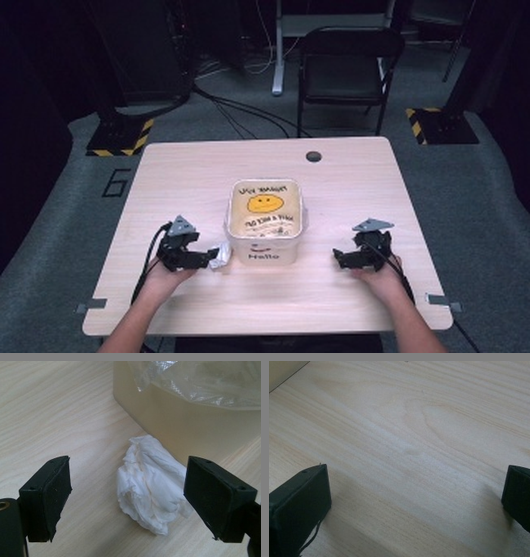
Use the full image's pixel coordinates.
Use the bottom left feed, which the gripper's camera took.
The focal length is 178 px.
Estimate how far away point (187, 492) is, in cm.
9.2
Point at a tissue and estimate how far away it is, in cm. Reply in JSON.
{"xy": [150, 488], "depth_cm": 12.3}
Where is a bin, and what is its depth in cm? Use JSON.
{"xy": [185, 422], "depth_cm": 13.0}
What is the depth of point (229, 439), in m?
0.118
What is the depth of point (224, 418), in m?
0.103
